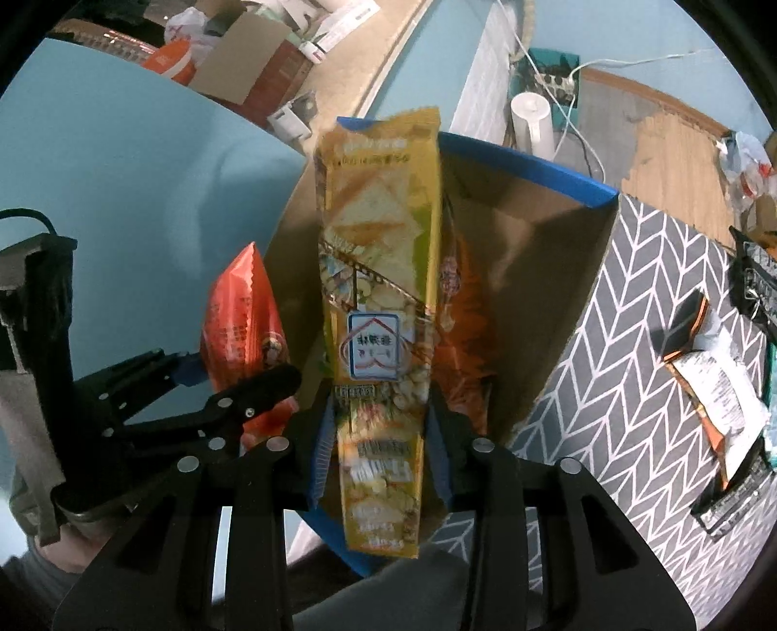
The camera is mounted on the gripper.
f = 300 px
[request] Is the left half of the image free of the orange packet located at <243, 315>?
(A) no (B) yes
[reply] A
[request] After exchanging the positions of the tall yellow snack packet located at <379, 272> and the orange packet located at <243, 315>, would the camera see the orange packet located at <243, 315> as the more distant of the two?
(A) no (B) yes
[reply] A
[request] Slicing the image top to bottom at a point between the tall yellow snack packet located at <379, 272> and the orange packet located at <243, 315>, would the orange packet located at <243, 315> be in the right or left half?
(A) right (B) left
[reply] B
